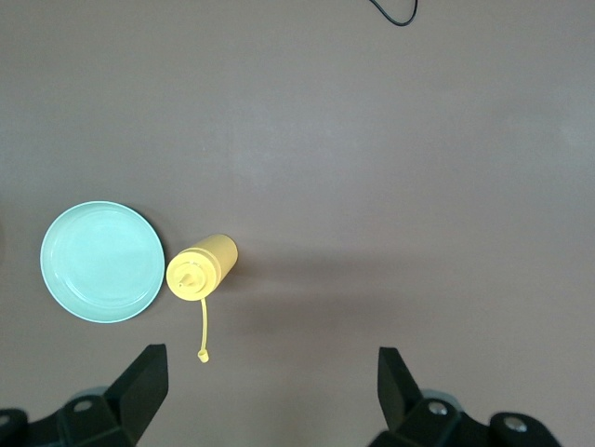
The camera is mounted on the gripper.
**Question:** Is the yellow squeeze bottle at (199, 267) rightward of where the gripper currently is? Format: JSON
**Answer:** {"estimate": false}

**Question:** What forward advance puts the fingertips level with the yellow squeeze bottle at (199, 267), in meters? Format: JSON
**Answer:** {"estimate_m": 0.262}

